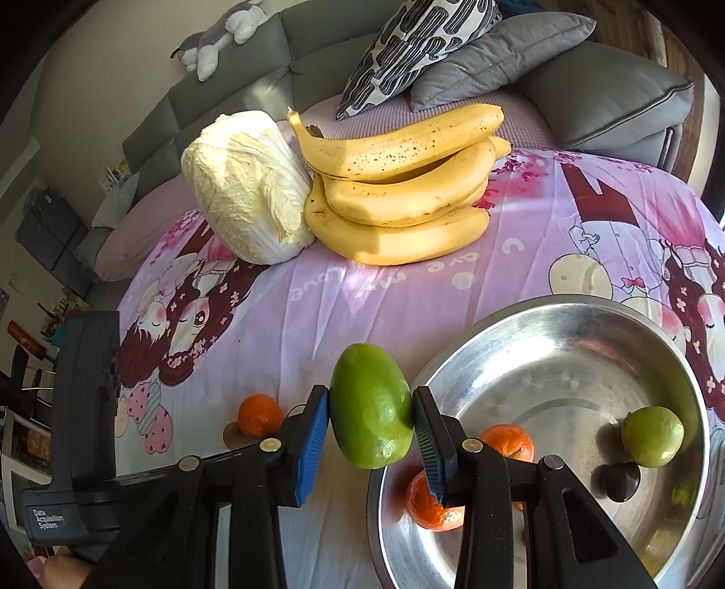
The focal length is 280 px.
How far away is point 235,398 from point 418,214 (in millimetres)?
222

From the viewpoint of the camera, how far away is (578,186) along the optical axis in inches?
8.57

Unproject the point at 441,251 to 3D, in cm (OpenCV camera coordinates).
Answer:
(6.3, -5.9, 22.8)

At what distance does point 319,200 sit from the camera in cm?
23.7

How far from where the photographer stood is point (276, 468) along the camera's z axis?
0.072 m

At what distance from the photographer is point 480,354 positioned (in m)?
0.160

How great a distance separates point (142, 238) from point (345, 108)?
868 mm

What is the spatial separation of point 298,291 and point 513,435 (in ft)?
0.704

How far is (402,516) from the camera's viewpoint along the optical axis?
0.130m

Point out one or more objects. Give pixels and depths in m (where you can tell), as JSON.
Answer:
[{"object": "napa cabbage", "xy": [247, 186], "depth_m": 0.186}, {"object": "green mango", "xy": [370, 417], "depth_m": 0.102}, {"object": "steel bowl", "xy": [566, 313], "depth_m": 0.144}, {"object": "dark fruit", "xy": [620, 480]}]

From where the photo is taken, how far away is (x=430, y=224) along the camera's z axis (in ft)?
0.725

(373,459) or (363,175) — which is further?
(363,175)

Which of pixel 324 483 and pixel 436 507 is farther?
pixel 324 483

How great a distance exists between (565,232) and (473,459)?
0.232 metres

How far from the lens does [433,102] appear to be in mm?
368

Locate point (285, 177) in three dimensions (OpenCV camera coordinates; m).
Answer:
(-0.068, -0.118, 0.203)

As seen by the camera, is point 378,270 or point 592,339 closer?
point 592,339

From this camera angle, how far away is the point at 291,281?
0.873 ft
